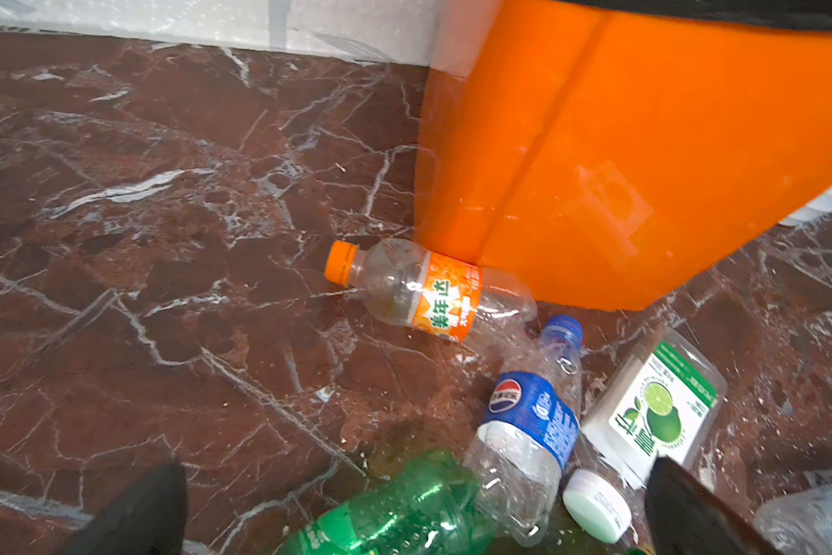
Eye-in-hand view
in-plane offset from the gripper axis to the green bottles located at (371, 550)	left: 20 millimeters / down: 158 millimeters
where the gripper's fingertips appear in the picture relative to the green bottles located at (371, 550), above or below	above
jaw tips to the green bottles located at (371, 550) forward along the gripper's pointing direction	81 millimeters
